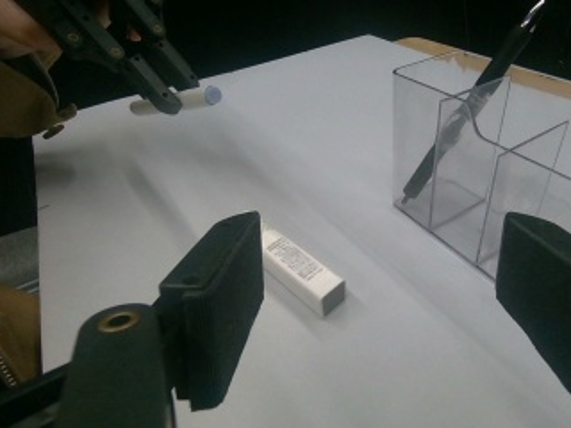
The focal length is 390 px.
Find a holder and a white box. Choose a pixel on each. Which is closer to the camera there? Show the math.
Holder: pixel (532, 168), depth: about 17.5 cm
White box: pixel (306, 271), depth: about 21.9 cm
Comparison: 17.5 < 21.9
Closer: holder
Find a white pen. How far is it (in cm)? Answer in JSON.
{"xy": [188, 98], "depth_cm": 25.7}
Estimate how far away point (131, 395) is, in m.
0.046
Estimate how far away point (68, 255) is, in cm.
27.2
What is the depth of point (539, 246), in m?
0.082
